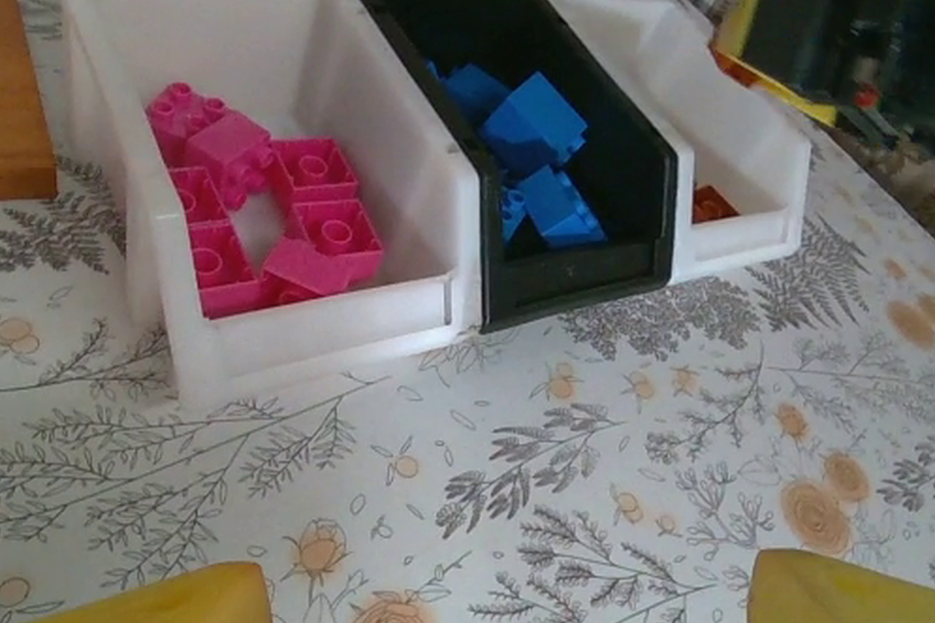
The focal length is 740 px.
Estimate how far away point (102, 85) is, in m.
0.24
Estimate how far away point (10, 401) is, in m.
0.24
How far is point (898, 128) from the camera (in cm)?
31.6
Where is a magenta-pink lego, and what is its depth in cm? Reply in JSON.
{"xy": [320, 172], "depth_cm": 33.8}
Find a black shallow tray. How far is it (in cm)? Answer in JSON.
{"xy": [454, 21], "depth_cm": 39.0}
